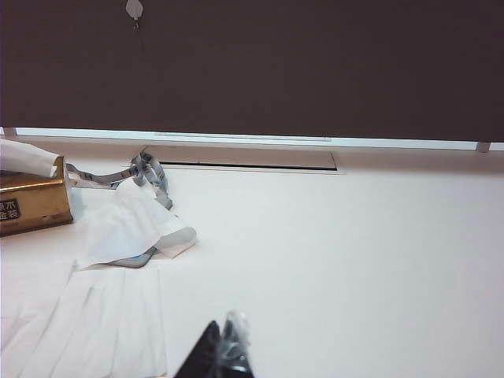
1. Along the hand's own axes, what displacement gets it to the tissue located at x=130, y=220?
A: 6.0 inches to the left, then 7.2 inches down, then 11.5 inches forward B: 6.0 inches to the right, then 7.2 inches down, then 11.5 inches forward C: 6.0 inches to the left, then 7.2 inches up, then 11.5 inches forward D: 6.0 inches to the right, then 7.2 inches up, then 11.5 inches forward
A: 6.0 inches to the left, then 7.2 inches down, then 11.5 inches forward
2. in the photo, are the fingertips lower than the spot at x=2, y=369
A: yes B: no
B: no
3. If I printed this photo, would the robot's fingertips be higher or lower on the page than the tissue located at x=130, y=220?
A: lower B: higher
A: lower
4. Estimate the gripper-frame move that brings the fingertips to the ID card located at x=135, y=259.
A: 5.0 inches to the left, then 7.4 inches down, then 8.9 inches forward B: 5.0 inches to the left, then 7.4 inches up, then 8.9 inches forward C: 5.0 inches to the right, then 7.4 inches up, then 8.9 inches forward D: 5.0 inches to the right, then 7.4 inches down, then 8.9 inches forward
A: 5.0 inches to the left, then 7.4 inches down, then 8.9 inches forward
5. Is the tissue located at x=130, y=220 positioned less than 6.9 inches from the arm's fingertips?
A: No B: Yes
A: No
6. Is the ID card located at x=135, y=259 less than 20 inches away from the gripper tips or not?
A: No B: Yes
B: Yes
